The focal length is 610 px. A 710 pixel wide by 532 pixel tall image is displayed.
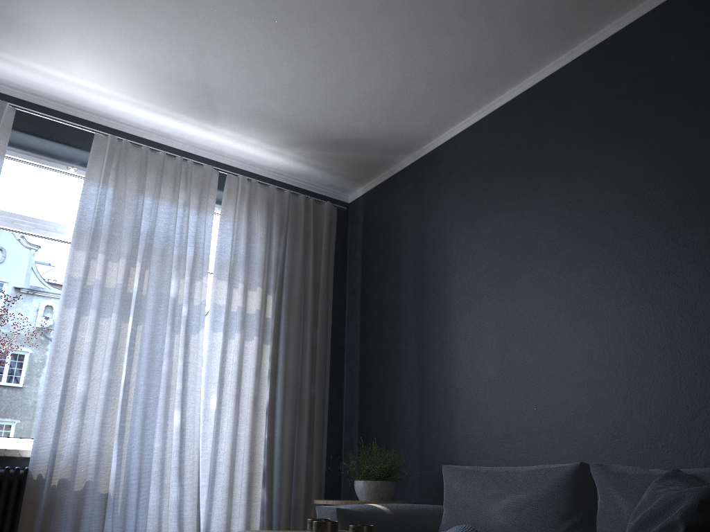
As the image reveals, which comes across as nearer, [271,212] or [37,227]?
[37,227]

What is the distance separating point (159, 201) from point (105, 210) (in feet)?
1.15

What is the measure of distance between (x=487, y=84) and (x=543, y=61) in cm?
36

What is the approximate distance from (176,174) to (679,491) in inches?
134

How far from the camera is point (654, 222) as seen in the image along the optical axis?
9.20 feet

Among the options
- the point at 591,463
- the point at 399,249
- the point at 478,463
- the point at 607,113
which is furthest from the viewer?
the point at 399,249

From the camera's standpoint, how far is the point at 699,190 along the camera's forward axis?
266 cm

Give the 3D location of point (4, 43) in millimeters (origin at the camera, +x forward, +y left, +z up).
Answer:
(3463, 1974, 1307)

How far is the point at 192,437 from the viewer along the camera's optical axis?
12.0ft

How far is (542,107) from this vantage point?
139 inches

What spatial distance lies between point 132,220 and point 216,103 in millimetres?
924

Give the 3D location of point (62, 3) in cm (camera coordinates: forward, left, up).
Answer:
(316, 150, 140)

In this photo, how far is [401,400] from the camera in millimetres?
4063

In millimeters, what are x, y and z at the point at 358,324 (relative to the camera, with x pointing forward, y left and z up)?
(4673, -29, -371)

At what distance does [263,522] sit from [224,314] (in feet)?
4.41

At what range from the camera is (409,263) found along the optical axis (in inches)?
169

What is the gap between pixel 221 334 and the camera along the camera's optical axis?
4014 millimetres

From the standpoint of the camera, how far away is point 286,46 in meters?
3.43

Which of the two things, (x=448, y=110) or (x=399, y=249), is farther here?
(x=399, y=249)

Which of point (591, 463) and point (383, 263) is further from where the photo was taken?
point (383, 263)

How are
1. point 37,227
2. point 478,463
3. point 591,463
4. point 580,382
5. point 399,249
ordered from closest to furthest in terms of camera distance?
point 591,463 → point 580,382 → point 478,463 → point 37,227 → point 399,249

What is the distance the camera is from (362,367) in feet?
14.8

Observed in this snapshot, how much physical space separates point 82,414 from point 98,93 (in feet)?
6.51
